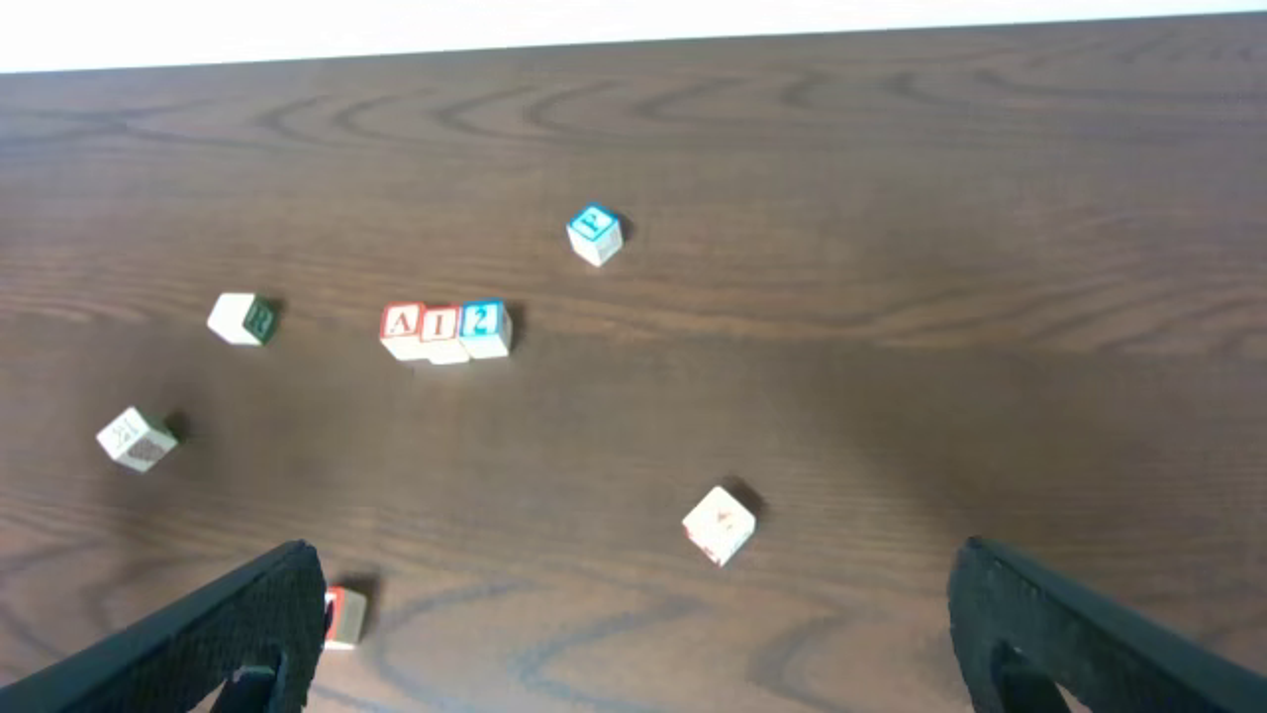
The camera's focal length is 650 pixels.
Question: Camera-to-cube seen at column 596, row 238 range?
Answer: about 48.6 centimeters

Question: For a 1.7 centimeters opening, is the cube seen at column 596, row 238 narrow enough?
Answer: nope

Question: How far does the block seen at column 133, row 438 lie from the point of view of this shot?
Answer: about 45.3 centimeters

Question: What's the length of the vector from the cube seen at column 596, row 238 to the block seen at column 133, row 438?
Answer: about 36.1 centimeters

